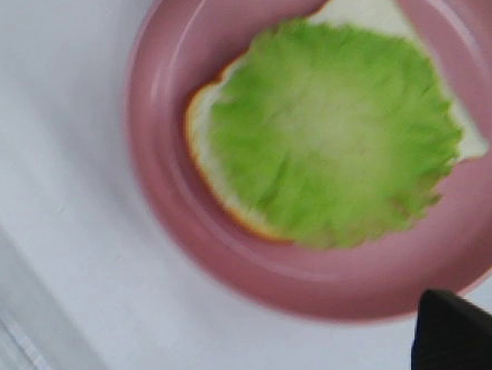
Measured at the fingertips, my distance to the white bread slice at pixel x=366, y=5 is 21.2 cm.
